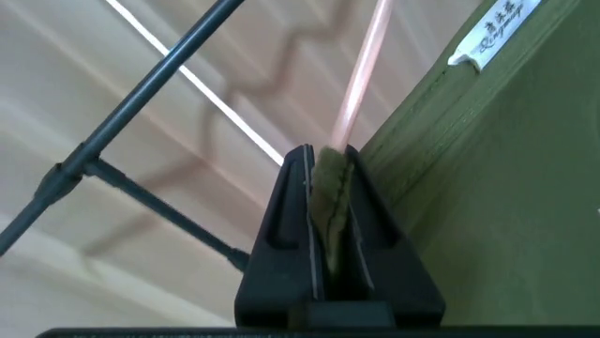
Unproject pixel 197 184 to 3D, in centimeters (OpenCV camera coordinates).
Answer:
(-21.8, 3.0, 65.7)

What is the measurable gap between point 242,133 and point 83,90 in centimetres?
28.3

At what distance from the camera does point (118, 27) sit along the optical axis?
495 millimetres

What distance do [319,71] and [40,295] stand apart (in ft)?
2.45

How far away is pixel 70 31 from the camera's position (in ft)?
1.58

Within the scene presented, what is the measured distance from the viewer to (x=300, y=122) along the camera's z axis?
681 millimetres

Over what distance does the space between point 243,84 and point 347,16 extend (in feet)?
0.83

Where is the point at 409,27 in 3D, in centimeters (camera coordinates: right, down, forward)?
(24.2, -31.2, 65.7)

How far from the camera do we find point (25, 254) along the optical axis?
1.942ft

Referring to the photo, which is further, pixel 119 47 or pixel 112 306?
pixel 112 306

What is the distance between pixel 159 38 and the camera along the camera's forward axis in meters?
0.52

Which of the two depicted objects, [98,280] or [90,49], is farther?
[98,280]

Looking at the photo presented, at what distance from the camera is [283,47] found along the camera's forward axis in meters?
0.60

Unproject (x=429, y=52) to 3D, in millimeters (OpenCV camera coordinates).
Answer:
(300, -270, 687)

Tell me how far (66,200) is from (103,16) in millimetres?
334

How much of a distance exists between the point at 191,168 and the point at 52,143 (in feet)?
0.79

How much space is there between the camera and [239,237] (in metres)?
0.72

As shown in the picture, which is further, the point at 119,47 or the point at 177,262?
the point at 177,262

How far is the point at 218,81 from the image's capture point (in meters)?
0.57

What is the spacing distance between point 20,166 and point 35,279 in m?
0.25

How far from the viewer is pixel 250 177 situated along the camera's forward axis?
0.69m
